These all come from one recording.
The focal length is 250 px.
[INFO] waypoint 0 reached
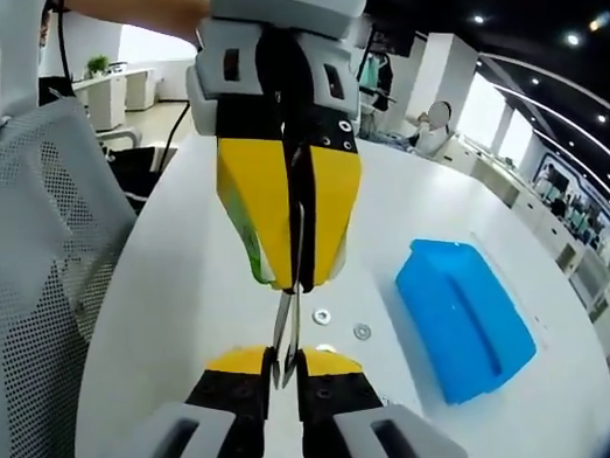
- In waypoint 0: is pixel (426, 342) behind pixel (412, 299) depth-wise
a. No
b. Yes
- a
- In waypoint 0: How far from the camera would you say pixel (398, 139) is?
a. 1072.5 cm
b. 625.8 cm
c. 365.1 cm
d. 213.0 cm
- d
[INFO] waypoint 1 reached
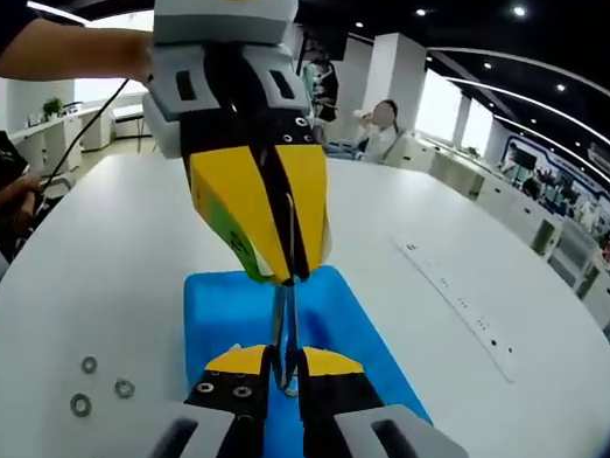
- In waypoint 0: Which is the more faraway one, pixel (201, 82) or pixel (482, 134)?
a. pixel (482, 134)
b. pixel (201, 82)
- a
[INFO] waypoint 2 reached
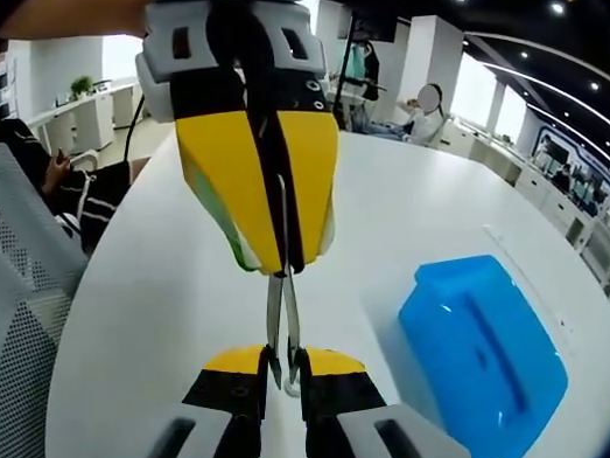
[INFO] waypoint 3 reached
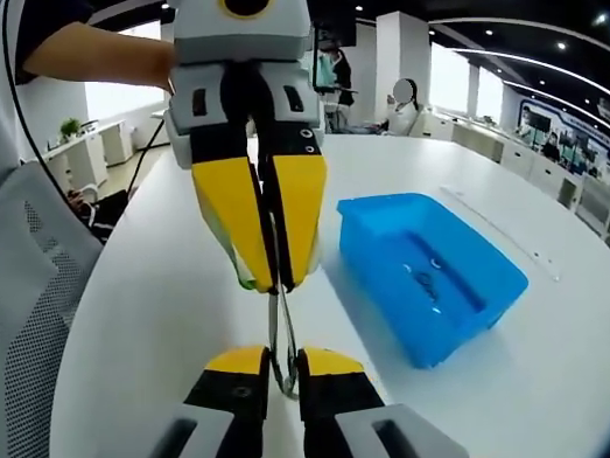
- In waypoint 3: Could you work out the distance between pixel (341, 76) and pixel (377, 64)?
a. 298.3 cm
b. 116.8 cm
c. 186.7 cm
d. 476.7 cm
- c
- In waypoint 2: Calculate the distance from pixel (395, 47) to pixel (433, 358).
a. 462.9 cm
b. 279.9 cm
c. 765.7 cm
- a
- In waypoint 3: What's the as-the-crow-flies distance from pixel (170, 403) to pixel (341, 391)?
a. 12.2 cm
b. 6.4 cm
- a
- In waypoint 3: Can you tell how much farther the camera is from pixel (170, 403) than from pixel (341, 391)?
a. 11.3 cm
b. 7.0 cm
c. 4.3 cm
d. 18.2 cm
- c
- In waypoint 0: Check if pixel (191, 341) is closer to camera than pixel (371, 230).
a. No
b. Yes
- b
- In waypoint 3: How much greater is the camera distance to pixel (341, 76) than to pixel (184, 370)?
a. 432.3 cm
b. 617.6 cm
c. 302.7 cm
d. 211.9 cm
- d
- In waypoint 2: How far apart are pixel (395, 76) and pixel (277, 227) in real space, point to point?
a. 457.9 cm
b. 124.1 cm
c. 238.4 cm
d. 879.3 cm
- a
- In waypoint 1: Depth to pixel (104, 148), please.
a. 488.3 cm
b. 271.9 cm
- b
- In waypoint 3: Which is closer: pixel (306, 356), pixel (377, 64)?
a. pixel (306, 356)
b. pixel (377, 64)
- a
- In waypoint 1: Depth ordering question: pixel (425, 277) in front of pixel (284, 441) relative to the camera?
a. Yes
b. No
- b
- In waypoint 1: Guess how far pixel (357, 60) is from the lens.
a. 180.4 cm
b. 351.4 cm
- b
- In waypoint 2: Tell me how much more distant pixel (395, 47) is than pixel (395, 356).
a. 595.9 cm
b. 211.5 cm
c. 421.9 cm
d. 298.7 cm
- d
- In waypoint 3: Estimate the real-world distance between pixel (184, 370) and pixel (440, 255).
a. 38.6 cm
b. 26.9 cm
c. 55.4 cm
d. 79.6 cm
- b
